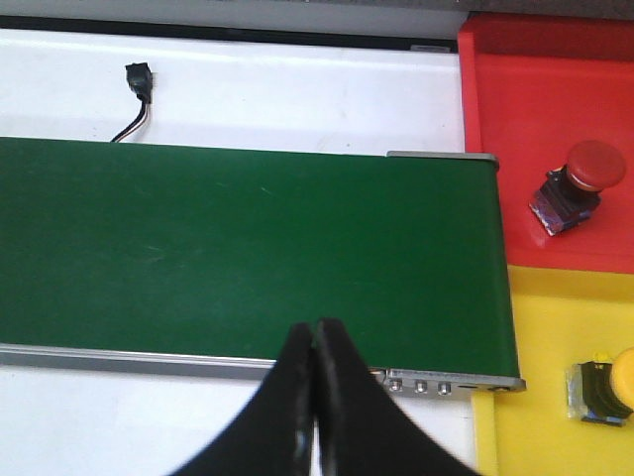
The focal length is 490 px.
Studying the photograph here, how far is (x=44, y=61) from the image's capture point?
49.3 cm

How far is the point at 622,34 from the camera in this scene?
0.451 metres

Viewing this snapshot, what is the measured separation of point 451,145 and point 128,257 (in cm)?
28.7

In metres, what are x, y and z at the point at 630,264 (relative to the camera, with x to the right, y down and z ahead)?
(0.225, 0.027, 0.350)

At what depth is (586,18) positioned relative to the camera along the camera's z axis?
439 millimetres

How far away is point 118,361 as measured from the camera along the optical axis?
305mm

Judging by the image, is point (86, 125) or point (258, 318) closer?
point (258, 318)

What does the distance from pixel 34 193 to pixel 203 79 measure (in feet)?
0.662

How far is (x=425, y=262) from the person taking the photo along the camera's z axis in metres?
0.315

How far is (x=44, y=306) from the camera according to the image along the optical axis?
0.305 m

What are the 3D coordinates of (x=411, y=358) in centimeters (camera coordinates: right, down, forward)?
(5.7, 7.8, 28.8)

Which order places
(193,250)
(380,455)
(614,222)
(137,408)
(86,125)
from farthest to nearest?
(86,125), (614,222), (137,408), (193,250), (380,455)

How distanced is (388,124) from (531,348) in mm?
223

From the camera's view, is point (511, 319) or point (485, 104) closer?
point (511, 319)

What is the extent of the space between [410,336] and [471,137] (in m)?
0.192

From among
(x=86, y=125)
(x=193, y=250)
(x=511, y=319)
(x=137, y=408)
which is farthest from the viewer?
(x=86, y=125)

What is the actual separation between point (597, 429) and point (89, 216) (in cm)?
36.9

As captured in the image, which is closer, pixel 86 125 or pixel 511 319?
pixel 511 319

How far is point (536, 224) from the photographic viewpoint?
0.401m

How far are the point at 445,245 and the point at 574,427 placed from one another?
0.150 meters

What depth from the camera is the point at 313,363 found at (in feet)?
0.302

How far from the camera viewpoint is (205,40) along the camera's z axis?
0.504m

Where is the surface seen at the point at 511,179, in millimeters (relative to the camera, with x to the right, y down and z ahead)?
(170, -40, 422)
